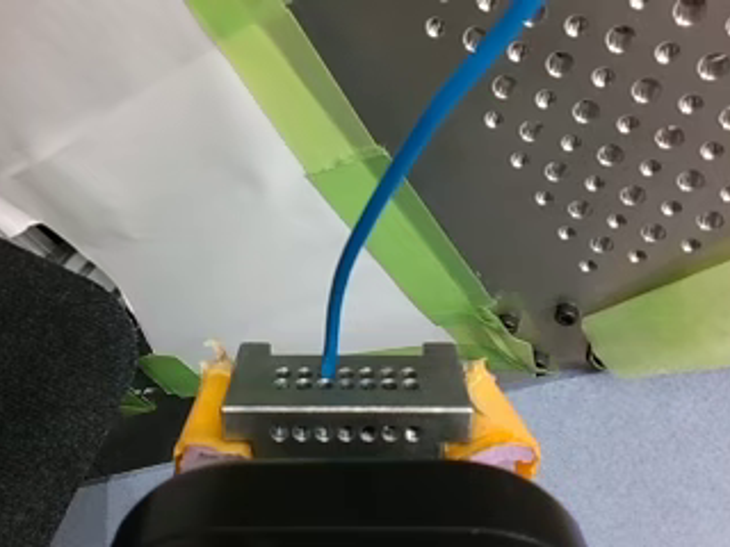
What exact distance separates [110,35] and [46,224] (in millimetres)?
221

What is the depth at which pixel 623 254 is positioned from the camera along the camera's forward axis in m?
0.28

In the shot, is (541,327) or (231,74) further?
(541,327)

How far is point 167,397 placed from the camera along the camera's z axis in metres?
0.59

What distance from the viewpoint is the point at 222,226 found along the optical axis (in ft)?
1.20

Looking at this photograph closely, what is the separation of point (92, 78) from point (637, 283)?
26.1cm

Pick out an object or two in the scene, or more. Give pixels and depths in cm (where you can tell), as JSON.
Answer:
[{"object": "green tape", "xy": [418, 263], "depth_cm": 32.9}, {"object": "thin blue cable", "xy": [384, 194]}]

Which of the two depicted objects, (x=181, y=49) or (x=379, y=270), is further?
(x=379, y=270)

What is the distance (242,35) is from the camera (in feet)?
0.86

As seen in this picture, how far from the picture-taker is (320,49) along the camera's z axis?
25.7cm

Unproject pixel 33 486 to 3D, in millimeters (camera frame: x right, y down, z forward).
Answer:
(-218, 140, 439)

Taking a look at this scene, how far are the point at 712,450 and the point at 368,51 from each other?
261mm

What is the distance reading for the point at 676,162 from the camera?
245 mm

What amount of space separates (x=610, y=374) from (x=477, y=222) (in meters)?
0.11

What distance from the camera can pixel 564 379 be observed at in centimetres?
35.0

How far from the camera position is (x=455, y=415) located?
110 mm

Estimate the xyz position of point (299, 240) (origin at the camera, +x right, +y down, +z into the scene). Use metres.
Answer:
(-0.033, -0.017, 0.347)
